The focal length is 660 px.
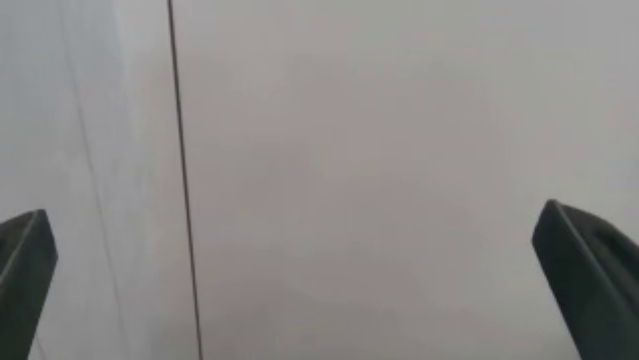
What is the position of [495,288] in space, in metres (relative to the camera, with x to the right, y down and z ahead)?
(0.187, 0.118, 0.721)

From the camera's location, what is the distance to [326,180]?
61.8 cm

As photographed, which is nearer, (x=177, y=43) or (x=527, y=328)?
(x=177, y=43)

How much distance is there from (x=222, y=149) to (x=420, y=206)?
200 mm

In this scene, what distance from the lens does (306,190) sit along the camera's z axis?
622mm

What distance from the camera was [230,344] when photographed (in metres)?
0.749

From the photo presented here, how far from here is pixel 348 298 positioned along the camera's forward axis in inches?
28.29

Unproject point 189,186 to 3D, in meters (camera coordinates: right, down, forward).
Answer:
(-0.120, 0.006, 0.599)

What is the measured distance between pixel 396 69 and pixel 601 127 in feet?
0.646

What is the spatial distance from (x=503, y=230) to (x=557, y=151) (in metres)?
0.096

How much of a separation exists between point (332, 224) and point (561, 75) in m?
0.238

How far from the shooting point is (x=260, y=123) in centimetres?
56.8

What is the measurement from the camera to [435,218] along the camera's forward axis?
0.655 metres

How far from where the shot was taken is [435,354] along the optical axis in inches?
30.76

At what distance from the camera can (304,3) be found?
0.510 meters
